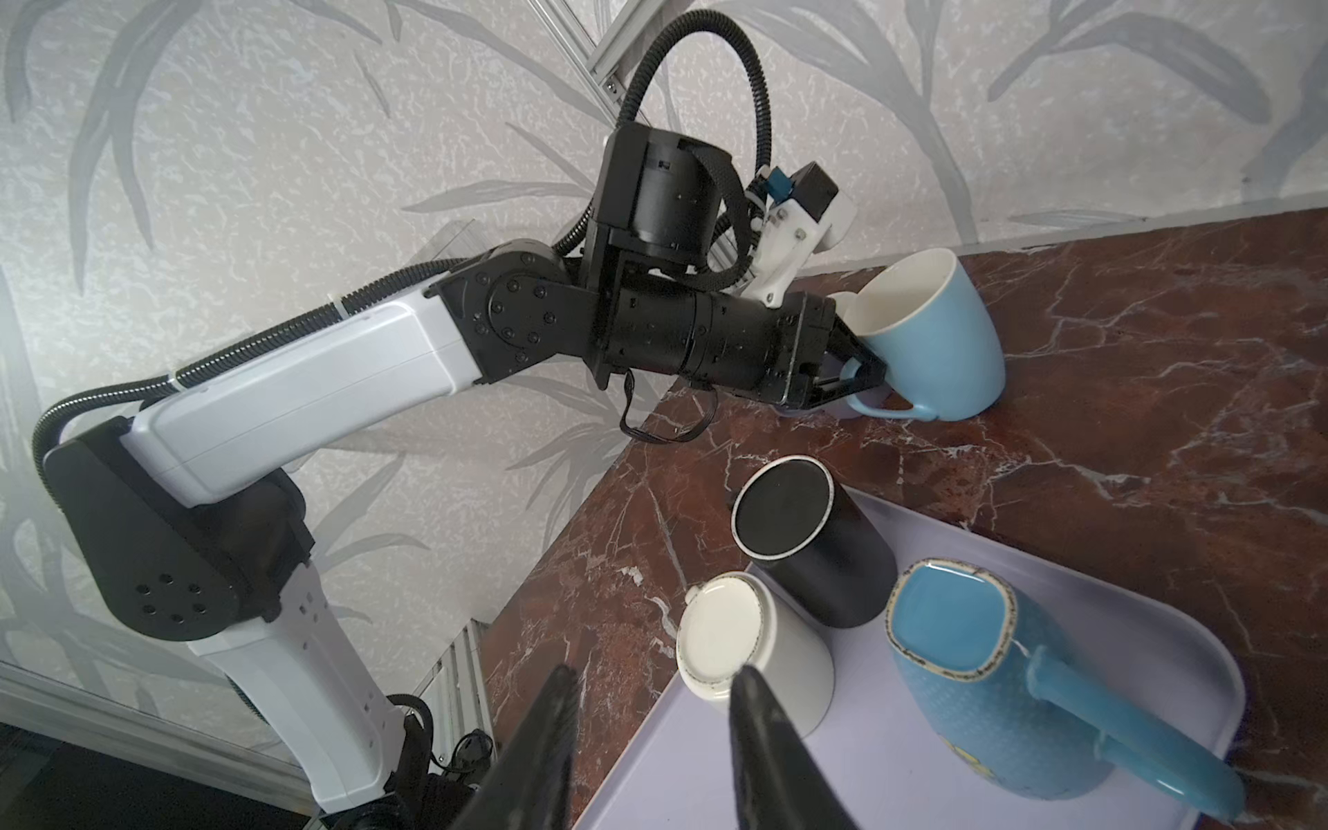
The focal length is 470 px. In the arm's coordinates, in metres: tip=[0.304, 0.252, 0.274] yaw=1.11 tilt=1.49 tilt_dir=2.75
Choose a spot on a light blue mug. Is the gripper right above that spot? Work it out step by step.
Light blue mug: pixel (935, 338)
Going straight down, the gripper lands: below the image
Gap right in the image ~ 0.131 m
Gap up in the image ~ 0.242 m
Image right, in the arm's axes = (cos(yaw), sin(yaw)) = (cos(1.11), sin(1.11)) = (0.445, 0.896)
Image up, in the arm's axes = (-sin(yaw), cos(yaw)) = (-0.896, 0.445)
Move = gap right * image right + gap up * image up = 0.131 * (0.445, 0.896) + 0.242 * (-0.896, 0.445) = (-0.159, 0.225) m
Target = tip + move = (0.304, 0.252) + (-0.159, 0.225) = (0.145, 0.477) m
Distance to move = sqrt((-0.159)**2 + 0.225**2) = 0.276 m
Lined up (within 0.02 m)? 0.276 >= 0.02, so no
